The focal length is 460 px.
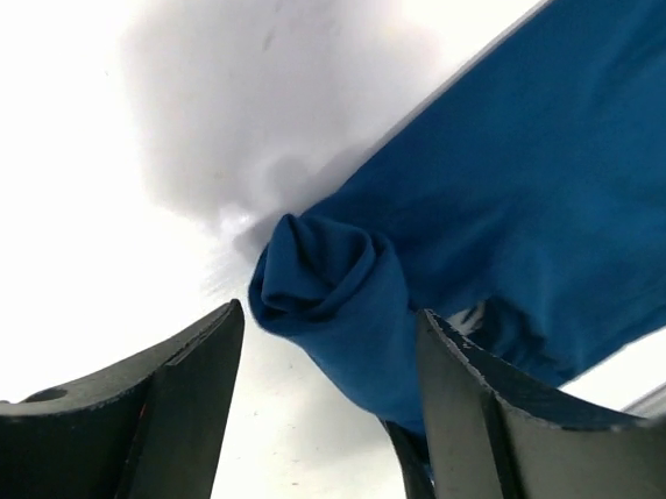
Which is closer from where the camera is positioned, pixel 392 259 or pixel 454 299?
pixel 392 259

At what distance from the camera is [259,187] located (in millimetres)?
170

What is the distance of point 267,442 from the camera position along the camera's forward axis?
252 mm

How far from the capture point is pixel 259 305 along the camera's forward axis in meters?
0.170

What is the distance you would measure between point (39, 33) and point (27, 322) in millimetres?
103

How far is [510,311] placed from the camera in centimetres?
23.3

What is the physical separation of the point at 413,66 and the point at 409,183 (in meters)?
0.043

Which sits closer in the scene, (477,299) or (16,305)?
(16,305)

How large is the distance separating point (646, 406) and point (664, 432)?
1.424ft

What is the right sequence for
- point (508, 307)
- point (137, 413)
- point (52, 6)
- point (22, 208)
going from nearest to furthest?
point (137, 413), point (52, 6), point (22, 208), point (508, 307)

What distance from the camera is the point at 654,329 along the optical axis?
291 millimetres

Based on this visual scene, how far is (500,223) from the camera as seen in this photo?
0.205 m

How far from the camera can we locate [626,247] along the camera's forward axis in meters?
0.244

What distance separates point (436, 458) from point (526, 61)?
0.472ft

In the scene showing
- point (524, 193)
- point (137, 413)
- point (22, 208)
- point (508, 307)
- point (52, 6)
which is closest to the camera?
point (137, 413)

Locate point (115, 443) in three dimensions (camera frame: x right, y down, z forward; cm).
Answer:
(-3.4, 3.0, 7.0)

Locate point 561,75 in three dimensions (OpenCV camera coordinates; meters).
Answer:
(0.089, -0.068, 0.176)

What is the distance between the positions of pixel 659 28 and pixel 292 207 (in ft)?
0.529

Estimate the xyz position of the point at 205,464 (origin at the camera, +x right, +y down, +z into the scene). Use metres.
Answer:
(-0.032, 0.054, 0.113)

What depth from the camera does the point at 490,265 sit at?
8.37 inches

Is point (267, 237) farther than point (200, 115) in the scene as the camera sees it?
Yes

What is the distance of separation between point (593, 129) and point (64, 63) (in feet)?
0.657

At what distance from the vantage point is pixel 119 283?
174 mm
